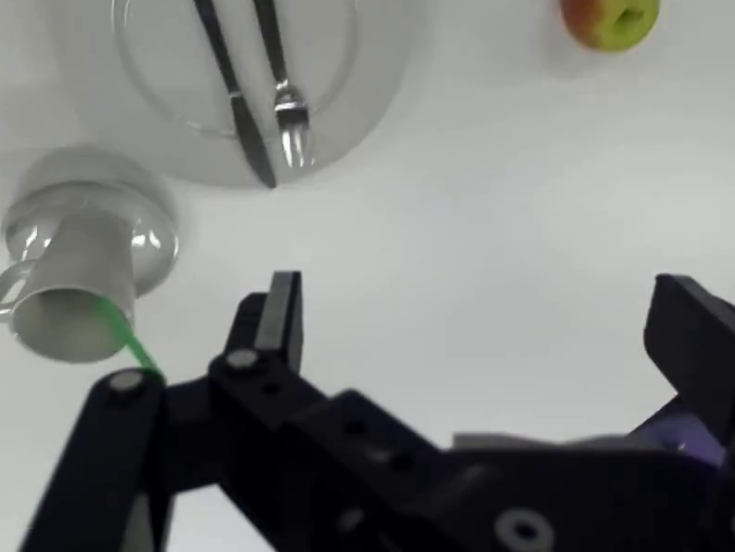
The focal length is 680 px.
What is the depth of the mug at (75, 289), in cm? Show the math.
Actual span ≈ 12.2 cm
Edges: (32, 349), (124, 221)
Apparent span = √((124 − 32)² + (349 − 221)²) = 158 px
Distance from the camera = focal length × actual span ÷ apparent span = 680 × 12.2 ÷ 158 = 52.5 cm
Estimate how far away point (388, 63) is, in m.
0.543
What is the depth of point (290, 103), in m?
0.540
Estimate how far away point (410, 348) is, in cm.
74.3
